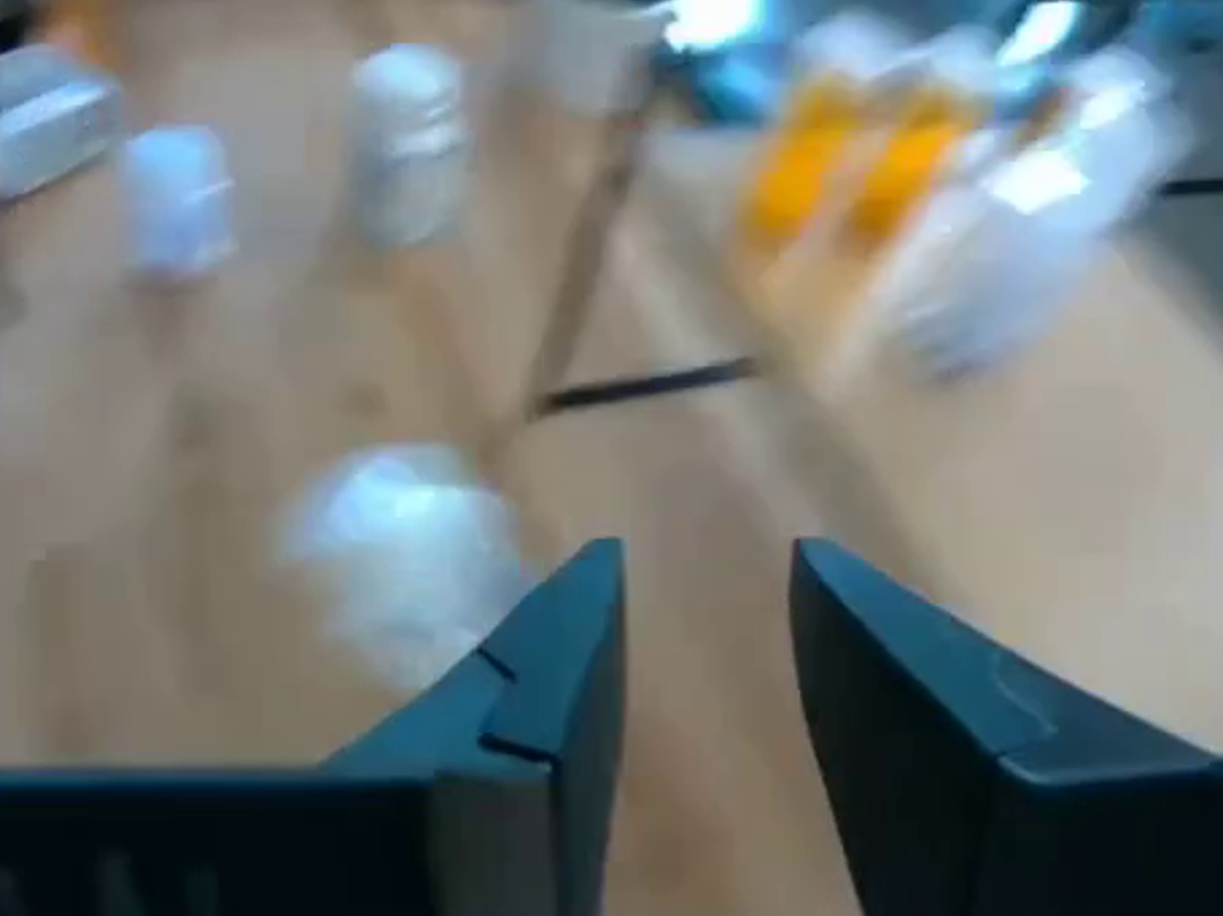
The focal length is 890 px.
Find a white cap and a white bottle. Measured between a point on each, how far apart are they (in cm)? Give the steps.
White cap: pixel (173, 157), depth ~ 35.7 cm
White bottle: pixel (408, 82), depth ~ 39.0 cm
Offset in the image plane ~ 9.7 cm
Depth offset = 39.0 - 35.7 = 3.3 cm
Distance = sqrt(offset in the image plane**2 + depth offset**2) = sqrt(9.7**2 + 3.3**2) = 10.2 cm
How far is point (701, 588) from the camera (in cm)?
36.7
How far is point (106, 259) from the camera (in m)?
0.385
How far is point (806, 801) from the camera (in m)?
0.323
